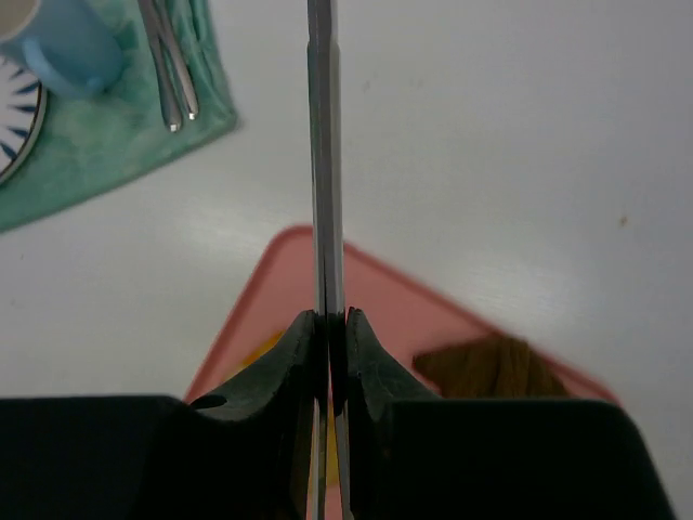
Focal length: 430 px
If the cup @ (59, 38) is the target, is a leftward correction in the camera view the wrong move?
No
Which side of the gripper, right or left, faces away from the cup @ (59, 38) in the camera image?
Right
